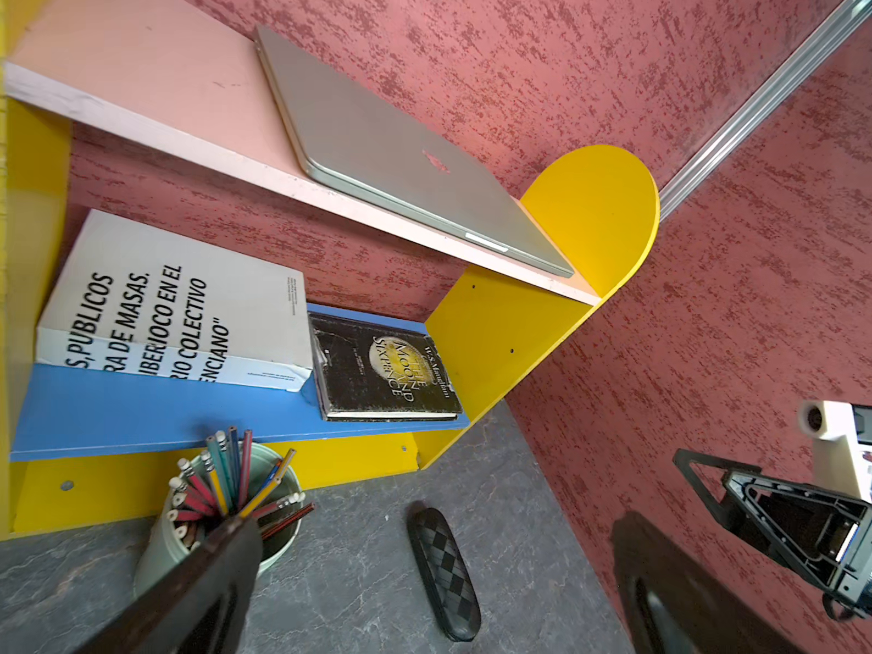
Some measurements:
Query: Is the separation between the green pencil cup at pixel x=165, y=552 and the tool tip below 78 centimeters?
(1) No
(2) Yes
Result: (2) Yes
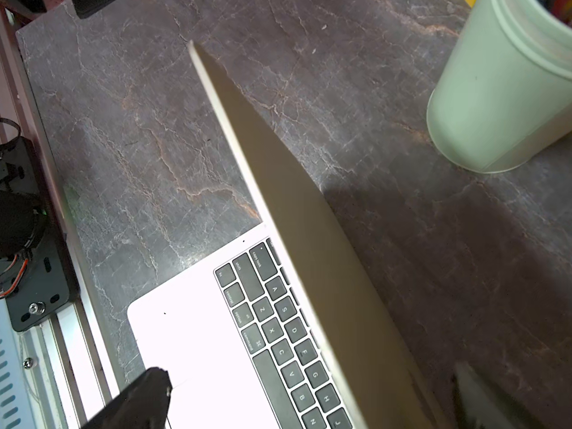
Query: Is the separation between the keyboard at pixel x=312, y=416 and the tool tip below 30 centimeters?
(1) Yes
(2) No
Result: (1) Yes
